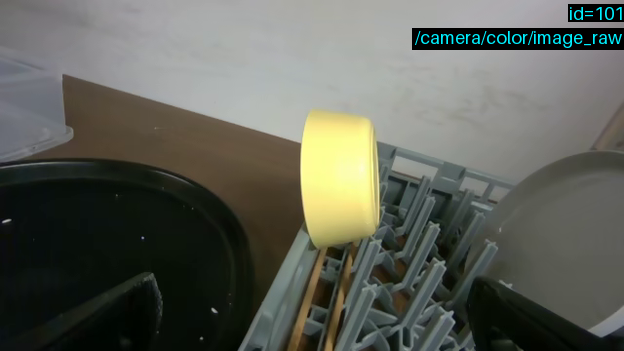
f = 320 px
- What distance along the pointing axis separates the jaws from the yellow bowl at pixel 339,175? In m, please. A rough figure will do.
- 0.11 m ahead.
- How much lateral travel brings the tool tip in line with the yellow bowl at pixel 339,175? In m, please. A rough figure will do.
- It's 0.02 m right.
